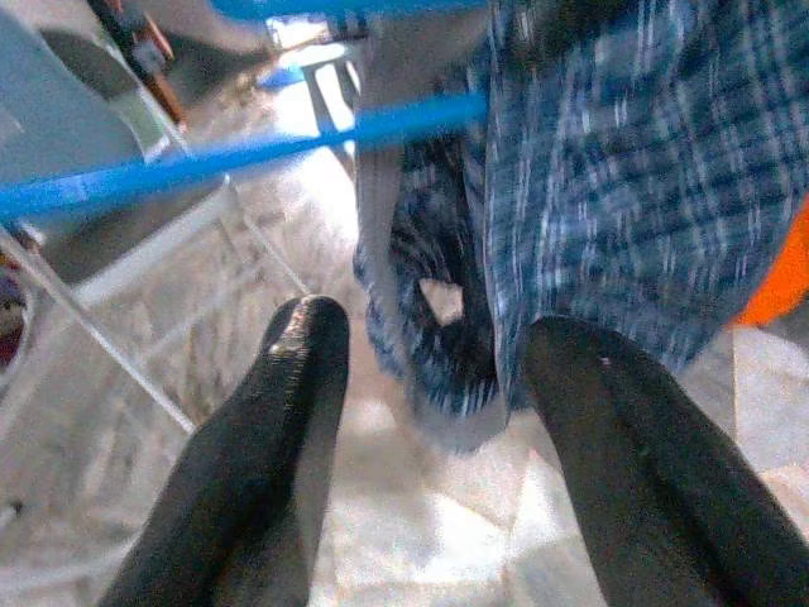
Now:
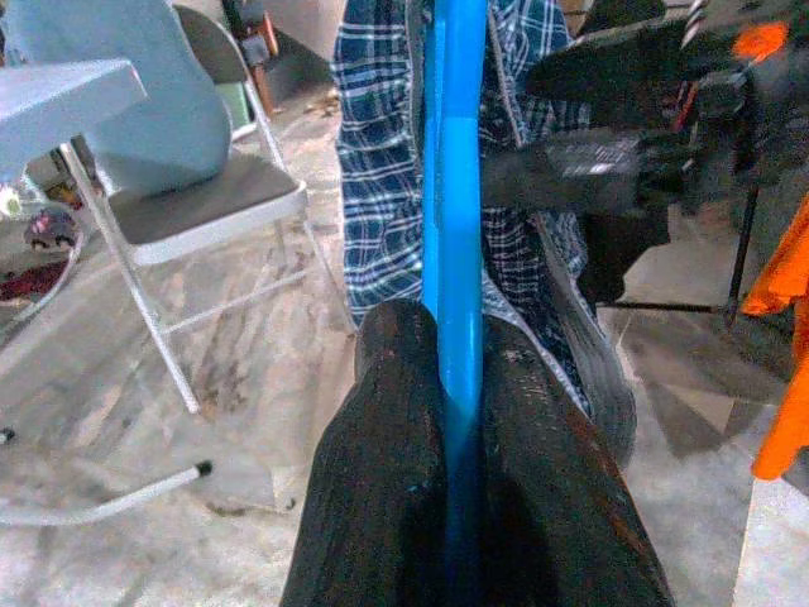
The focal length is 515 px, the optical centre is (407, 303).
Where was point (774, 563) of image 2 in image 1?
[761, 408]
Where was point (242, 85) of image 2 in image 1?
[137, 97]
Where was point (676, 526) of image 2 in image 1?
hidden
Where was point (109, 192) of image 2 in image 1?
[40, 242]
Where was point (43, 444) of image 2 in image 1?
[54, 505]
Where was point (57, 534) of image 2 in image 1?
[92, 582]
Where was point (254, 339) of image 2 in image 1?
[231, 345]
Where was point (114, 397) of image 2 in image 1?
[110, 440]
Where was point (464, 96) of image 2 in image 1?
moved
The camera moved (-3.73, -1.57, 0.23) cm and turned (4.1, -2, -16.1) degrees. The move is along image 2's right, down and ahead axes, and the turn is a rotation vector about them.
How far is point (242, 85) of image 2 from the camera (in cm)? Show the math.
Match in image 1: (137, 97)
Lens distortion: small
Without the rotation = (137, 97) rotated by (-4.1, 2, 16.1) degrees = (226, 80)
Shift in x = 226 - 242 = -16 px
Pixels from centre = 226 - 407 = -181 px
Depth = (focal length × move right - pixels from centre × move ahead) / shift = (515 × (-3.73) - (-181) × 0.23) / (-16) = (-1920.95 - (-41.63)) / (-16) = -1879.32 / (-16) = 117.5 cm
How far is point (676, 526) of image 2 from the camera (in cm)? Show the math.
Match in image 1: hidden, so can't triangulate
Estimated depth ≈ 84.1 cm
